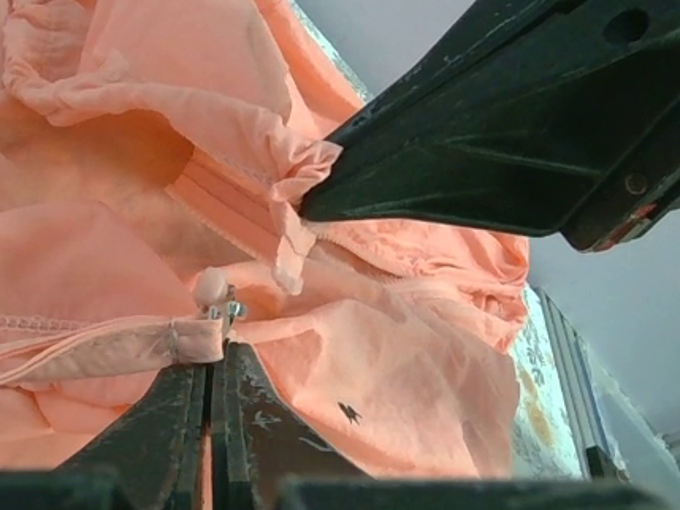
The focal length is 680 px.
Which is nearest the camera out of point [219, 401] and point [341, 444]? point [219, 401]
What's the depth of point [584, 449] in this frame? 62.5 centimetres
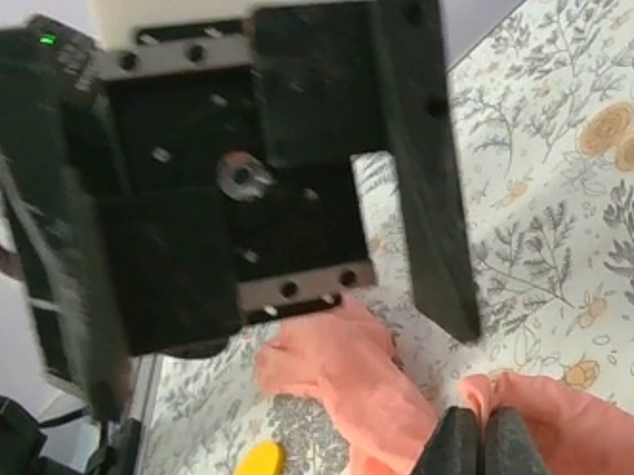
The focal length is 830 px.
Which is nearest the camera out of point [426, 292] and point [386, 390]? point [426, 292]
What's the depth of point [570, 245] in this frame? 43.1 centimetres
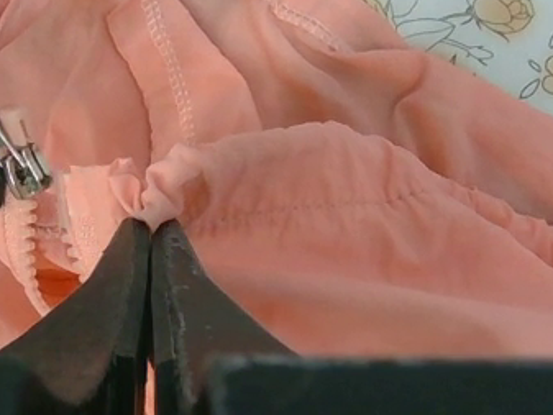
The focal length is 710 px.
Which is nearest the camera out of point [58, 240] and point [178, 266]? point [178, 266]
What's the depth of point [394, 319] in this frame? 17.9 centimetres
